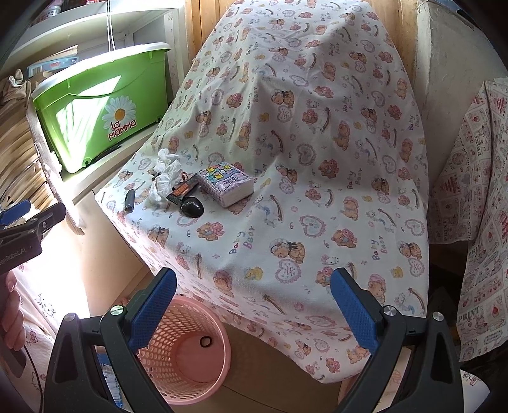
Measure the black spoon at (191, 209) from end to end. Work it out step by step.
Physical span ≈ 3.0 cm
Edges: (187, 217), (197, 198)
Span in the image = √((197 - 187)² + (217 - 198)²) = 21 px
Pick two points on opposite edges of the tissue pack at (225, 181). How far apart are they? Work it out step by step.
Physical span ≈ 5.6 cm
Edges: (212, 196), (238, 168)
Span in the image = √((238 - 212)² + (196 - 168)²) = 38 px
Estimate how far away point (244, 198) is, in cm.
27.3
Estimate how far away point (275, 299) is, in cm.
17.7
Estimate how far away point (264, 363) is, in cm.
41.0
